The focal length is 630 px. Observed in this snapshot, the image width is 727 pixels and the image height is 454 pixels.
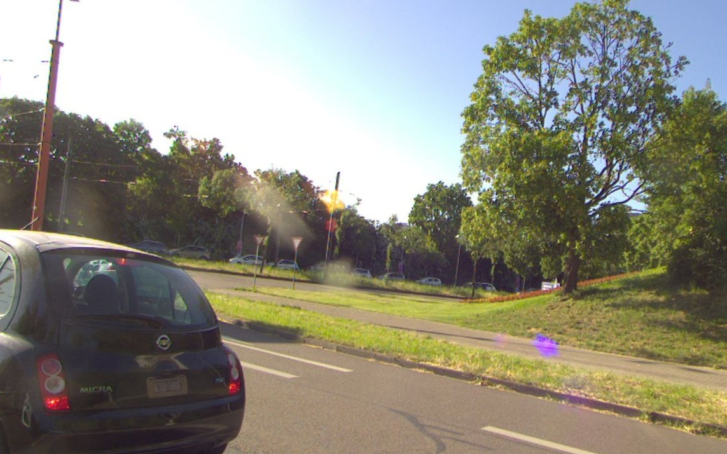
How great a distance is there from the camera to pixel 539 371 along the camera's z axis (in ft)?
37.5

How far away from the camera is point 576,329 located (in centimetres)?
1958

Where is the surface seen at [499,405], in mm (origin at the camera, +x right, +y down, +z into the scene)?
(1949, 2453, 8657)

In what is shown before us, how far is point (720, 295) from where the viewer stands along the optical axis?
19.5 meters

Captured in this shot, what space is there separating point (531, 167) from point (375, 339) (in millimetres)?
8928

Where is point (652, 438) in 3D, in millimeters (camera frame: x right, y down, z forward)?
(3676, 2579, 7529)

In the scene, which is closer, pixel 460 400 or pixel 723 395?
pixel 460 400

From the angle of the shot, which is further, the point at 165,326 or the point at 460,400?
the point at 460,400

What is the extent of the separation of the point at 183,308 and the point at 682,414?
7611 mm

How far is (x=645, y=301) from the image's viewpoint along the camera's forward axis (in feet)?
67.2

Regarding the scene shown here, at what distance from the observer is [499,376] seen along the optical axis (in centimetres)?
1048

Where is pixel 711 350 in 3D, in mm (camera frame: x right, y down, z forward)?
(9151, 3109, 15637)

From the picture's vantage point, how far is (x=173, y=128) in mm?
78267

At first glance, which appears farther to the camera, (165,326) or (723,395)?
(723,395)

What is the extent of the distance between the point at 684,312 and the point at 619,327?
2.10 metres

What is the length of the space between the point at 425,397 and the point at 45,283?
19.2 ft

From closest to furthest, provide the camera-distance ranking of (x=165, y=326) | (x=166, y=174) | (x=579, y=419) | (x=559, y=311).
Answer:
1. (x=165, y=326)
2. (x=579, y=419)
3. (x=559, y=311)
4. (x=166, y=174)

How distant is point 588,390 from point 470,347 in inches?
210

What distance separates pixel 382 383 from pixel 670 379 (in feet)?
22.3

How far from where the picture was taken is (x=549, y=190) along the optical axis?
820 inches

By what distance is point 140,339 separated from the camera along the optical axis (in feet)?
12.6

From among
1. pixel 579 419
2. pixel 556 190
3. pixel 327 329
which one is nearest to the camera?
pixel 579 419

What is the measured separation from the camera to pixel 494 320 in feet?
76.3
